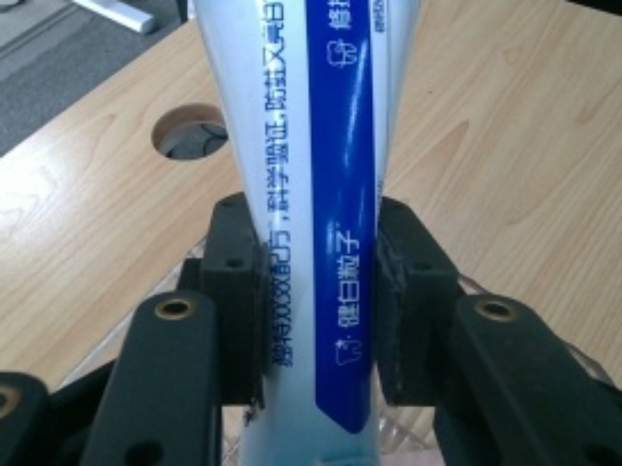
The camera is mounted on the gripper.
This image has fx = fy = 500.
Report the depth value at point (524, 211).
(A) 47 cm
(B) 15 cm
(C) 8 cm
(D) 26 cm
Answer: (D)
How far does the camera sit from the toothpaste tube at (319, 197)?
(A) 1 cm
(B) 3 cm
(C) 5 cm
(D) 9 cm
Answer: (D)
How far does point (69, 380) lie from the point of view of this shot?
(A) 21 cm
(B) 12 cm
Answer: (A)
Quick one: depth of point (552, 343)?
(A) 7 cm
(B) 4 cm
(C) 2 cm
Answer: (A)
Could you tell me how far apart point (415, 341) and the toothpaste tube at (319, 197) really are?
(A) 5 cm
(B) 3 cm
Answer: (B)
